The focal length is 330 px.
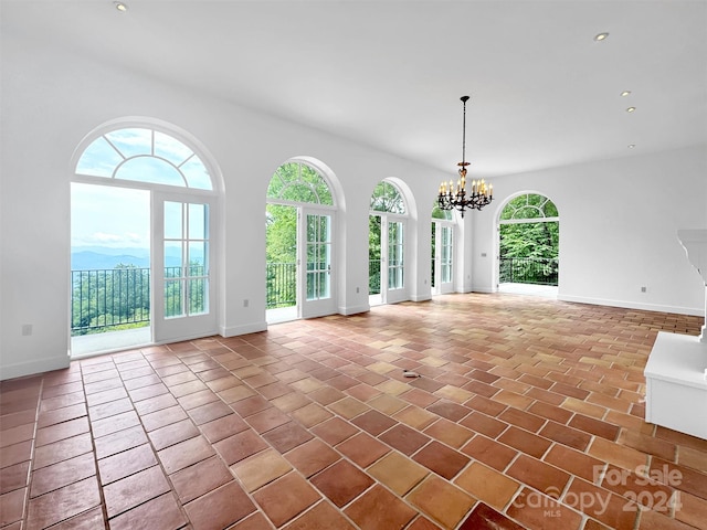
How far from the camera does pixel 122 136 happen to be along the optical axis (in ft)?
12.3

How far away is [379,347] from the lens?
12.9 feet

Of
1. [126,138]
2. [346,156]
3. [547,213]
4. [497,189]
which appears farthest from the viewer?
[547,213]

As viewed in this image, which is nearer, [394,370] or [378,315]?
[394,370]

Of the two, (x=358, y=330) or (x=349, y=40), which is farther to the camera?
(x=358, y=330)

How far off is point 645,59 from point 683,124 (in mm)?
2638

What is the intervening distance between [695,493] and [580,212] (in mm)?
6831

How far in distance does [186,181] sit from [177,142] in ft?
1.55

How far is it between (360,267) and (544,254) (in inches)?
292

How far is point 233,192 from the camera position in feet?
14.3

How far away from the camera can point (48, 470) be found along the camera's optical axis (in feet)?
5.76

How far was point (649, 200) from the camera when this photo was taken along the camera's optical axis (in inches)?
250

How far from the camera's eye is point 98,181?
3.56m

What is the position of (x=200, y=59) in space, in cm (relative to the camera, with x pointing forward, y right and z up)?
(330, -152, 205)

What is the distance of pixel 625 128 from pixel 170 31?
6.13 m

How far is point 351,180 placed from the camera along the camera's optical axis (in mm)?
5816

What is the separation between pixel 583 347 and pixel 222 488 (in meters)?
4.10

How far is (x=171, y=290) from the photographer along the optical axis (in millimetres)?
4074

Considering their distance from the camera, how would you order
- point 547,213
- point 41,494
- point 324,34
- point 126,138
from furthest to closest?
point 547,213 > point 126,138 > point 324,34 > point 41,494

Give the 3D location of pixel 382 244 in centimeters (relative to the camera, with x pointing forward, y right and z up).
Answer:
(686, 60, 42)

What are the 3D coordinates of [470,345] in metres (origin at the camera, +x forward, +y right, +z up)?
(4.04, 1.42, -0.97)

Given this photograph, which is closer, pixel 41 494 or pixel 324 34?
pixel 41 494

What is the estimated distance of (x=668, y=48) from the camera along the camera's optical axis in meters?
3.02
